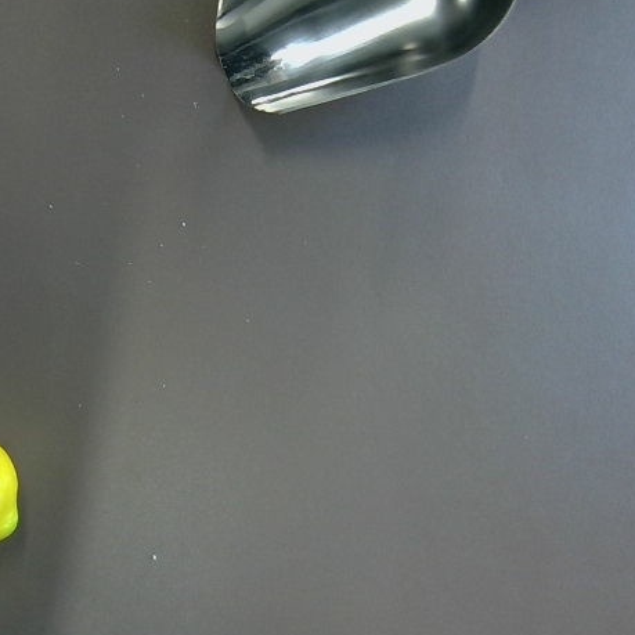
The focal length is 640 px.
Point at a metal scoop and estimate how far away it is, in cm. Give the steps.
Pixel: (299, 43)
Edge pixels: (217, 47), (473, 47)
Span in pixels = 473 - 217 = 256 px
Physical span ≈ 12.5 cm
Depth = focal length * physical span / span in pixels = 640 * 12.5 / 256 = 31.2 cm
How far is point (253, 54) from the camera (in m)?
0.327
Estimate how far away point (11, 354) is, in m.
0.345
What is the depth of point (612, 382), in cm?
35.1
